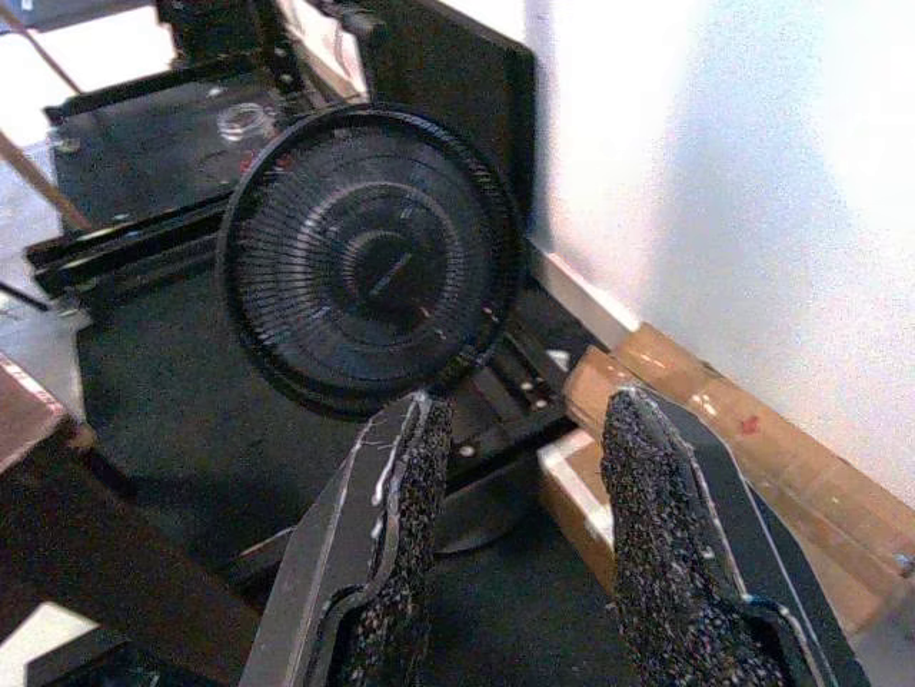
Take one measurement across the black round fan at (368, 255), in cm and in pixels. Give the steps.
Physical span: about 32.2 cm
Endpoints: (228, 302), (514, 207)
Span in the image = sqrt((514 - 228)^2 + (302 - 207)^2) = 301 px
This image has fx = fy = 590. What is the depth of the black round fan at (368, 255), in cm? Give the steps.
Distance = focal length * physical span / span in the image = 590 * 32.2 / 301 = 63.1 cm
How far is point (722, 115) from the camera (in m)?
0.668
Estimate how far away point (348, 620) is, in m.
0.066
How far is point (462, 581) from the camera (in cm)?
84.8
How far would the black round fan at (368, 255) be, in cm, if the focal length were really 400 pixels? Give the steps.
Distance = focal length * physical span / span in the image = 400 * 32.2 / 301 = 42.8 cm
